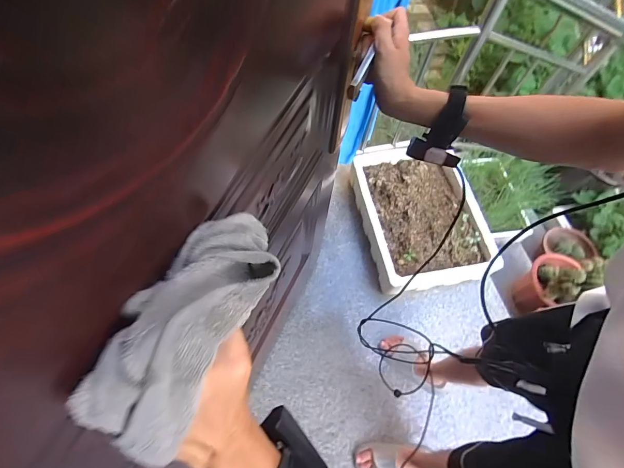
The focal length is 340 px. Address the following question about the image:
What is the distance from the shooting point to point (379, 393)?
3.997 ft

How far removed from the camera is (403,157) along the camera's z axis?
1.494 metres

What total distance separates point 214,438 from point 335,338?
1092mm

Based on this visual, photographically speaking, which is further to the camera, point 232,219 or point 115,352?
point 232,219

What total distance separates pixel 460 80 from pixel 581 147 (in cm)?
102.0

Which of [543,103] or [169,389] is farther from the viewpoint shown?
[543,103]

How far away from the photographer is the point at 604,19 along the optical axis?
3.834 feet

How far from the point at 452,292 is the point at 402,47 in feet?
3.749

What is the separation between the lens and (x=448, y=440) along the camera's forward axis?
114.6 centimetres

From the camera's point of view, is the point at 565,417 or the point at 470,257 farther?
the point at 470,257

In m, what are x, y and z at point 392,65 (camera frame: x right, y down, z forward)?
(0.101, -0.211, 0.426)

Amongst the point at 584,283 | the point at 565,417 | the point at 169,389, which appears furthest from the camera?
the point at 584,283

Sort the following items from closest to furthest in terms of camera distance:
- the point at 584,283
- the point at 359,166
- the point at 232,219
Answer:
the point at 232,219 < the point at 584,283 < the point at 359,166

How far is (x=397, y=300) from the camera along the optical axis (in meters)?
1.360

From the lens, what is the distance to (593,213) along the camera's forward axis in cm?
167.3

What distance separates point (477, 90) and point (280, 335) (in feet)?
7.157

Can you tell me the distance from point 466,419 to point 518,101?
1.133 meters

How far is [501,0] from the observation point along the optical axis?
96.3cm

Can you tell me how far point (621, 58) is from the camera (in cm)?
195.0

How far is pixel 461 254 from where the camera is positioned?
1.337 meters

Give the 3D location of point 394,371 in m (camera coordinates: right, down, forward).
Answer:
(0.294, 0.488, 1.250)

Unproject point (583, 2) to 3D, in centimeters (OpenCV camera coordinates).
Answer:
(87.0, -74.4, 110.1)

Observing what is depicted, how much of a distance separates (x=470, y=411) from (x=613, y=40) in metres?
1.466
